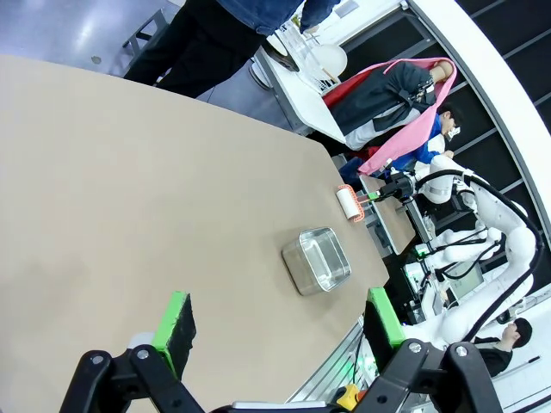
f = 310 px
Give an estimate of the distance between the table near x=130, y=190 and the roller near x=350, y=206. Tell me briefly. Straight line: 784 mm.
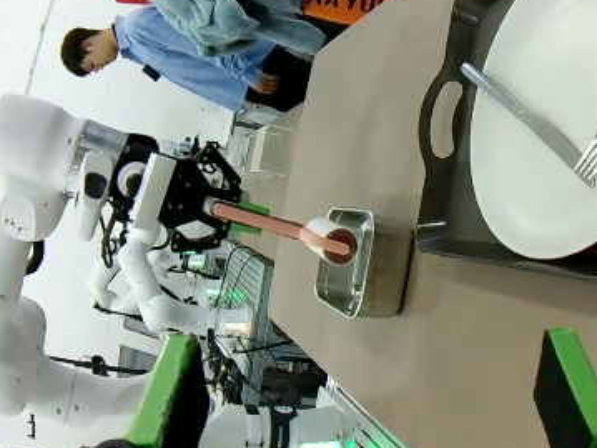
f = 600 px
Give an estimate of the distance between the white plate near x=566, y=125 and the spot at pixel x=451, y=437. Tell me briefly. Straight line: 305 mm.
